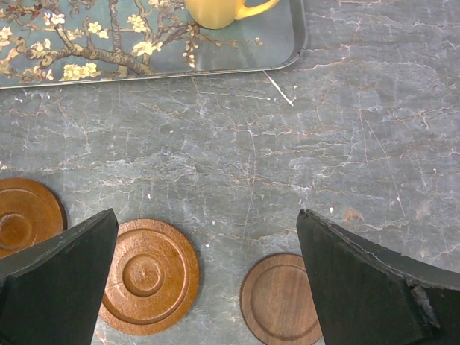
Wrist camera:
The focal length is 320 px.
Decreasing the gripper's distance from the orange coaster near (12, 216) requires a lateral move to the left.
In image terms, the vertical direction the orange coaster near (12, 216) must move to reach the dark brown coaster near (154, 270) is down.
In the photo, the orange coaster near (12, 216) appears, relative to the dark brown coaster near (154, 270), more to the left.
